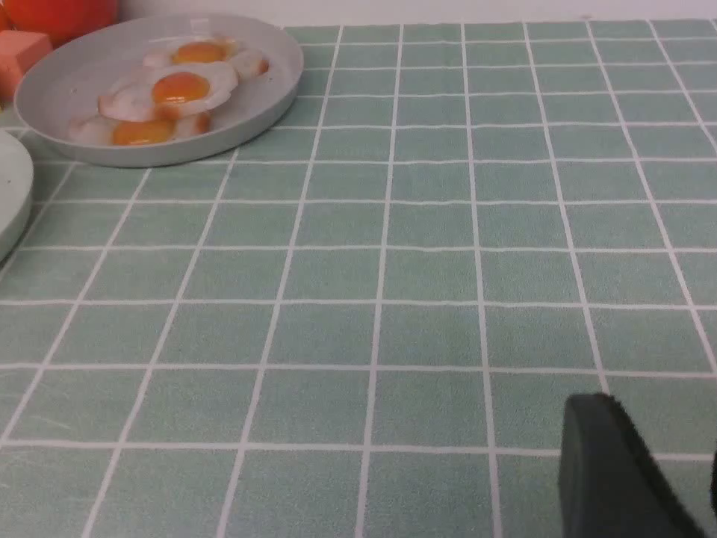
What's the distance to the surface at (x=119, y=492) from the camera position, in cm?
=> 25.8 cm
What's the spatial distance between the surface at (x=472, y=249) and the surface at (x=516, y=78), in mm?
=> 189 mm
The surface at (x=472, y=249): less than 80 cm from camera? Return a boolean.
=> true
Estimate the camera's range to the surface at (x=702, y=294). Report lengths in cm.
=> 30.8 cm
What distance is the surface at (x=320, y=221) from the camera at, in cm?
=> 37.2 cm
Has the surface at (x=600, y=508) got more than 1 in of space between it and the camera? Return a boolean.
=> true
